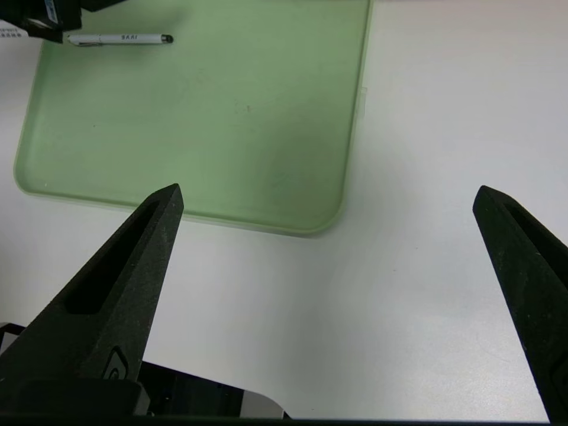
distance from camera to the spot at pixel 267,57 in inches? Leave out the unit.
14.9
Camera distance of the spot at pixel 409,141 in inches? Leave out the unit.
12.9
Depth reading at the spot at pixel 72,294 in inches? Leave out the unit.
3.1
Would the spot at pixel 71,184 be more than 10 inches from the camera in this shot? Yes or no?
Yes
